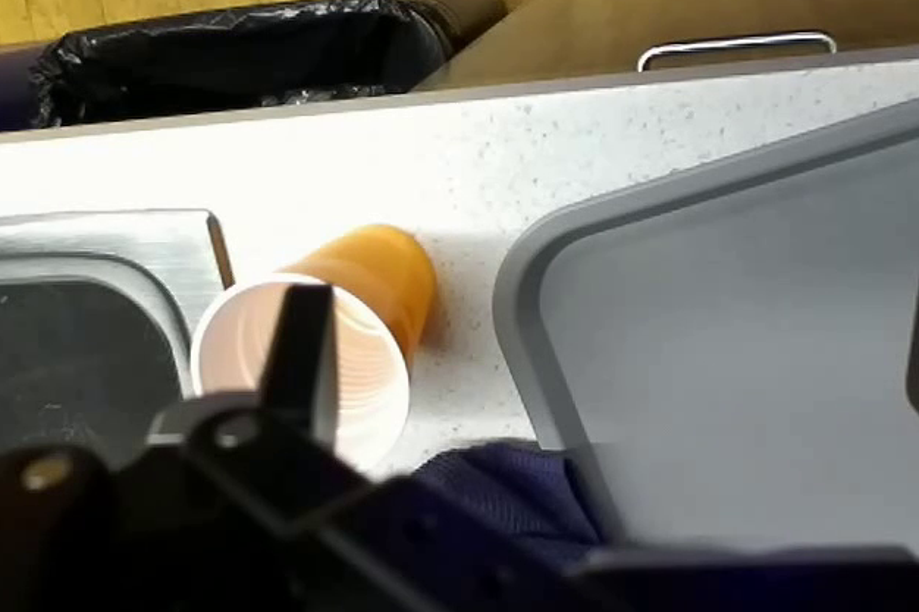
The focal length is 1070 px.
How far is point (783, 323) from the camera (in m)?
0.493
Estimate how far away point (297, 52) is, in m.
0.900
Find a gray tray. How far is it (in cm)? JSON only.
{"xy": [703, 298], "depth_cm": 49.9}
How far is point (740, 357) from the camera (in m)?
0.503
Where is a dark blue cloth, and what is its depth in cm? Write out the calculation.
Location: (508, 479)
Edges: (459, 449), (602, 538)
Span in the image = √((602 − 459)² + (538 − 449)²) = 168 px
Real span ≈ 8.1 cm
Distance = focal length × real span / span in the image = 1070 × 8.1 / 168 = 51.6 cm
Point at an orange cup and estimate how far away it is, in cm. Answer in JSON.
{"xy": [372, 261], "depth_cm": 47.6}
